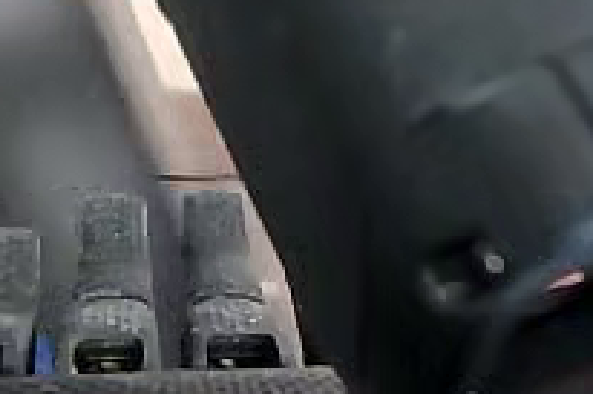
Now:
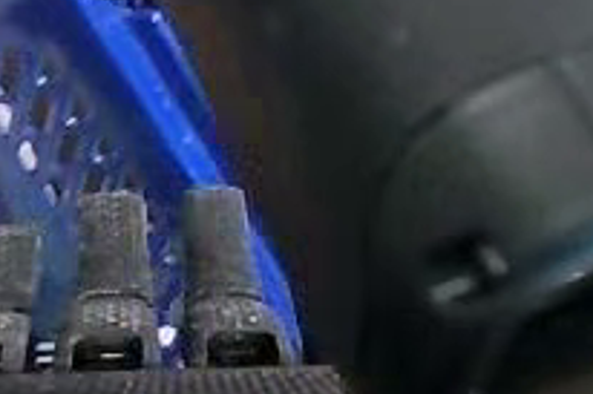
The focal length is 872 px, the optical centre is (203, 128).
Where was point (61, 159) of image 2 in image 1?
out of view
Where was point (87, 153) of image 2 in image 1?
out of view
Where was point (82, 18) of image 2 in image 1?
out of view
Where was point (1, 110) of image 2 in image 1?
out of view
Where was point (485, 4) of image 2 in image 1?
on the gripper
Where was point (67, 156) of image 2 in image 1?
out of view
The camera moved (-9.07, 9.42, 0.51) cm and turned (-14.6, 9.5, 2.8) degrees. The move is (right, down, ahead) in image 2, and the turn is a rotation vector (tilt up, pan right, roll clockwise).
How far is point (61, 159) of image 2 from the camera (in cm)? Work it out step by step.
In image 1: out of view, so can't triangulate
Estimated depth ≈ 46.1 cm
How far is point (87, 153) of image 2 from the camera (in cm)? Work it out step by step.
In image 1: out of view, so can't triangulate
Estimated depth ≈ 45.3 cm
